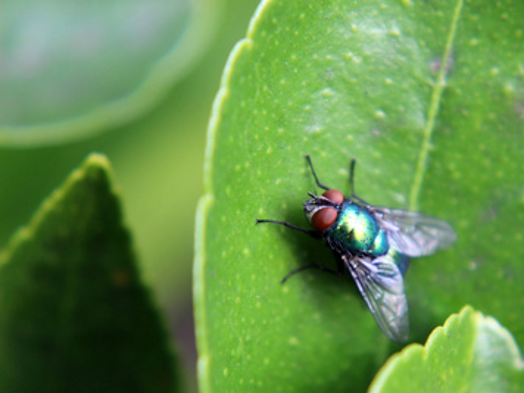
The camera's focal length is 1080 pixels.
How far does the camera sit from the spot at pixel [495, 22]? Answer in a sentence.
The spot at pixel [495, 22] appears at a camera distance of 5.9 cm.
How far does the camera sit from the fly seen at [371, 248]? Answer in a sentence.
The fly seen at [371, 248] appears at a camera distance of 7.6 cm.
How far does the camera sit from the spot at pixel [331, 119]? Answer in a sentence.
The spot at pixel [331, 119] appears at a camera distance of 5.9 cm.
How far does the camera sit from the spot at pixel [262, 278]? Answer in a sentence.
The spot at pixel [262, 278] appears at a camera distance of 5.8 cm.
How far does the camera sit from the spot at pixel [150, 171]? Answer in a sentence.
The spot at pixel [150, 171] appears at a camera distance of 9.4 cm.
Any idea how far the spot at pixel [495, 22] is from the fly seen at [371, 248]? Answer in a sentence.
Measured point to point, the spot at pixel [495, 22] and the fly seen at [371, 248] are 2.2 cm apart.
